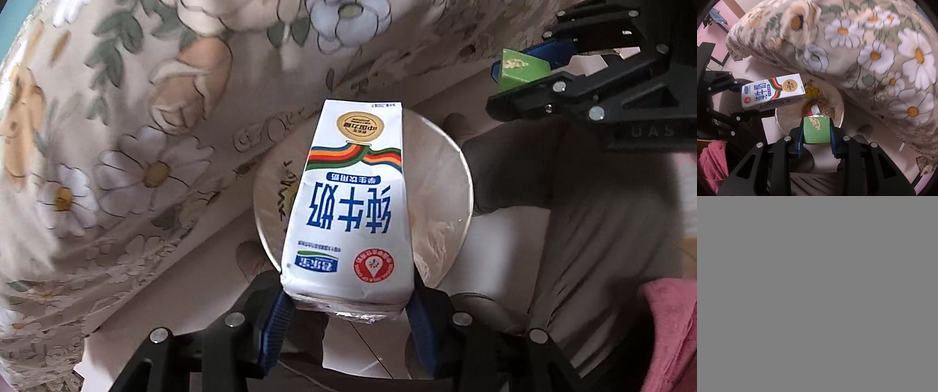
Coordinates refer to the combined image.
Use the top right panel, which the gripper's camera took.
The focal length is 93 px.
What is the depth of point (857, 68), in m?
0.101
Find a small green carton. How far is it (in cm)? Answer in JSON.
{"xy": [817, 130], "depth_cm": 9.4}
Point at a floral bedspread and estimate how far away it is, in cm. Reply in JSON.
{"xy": [877, 53], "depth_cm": 7.6}
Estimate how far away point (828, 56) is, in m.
0.119
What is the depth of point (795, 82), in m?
0.170
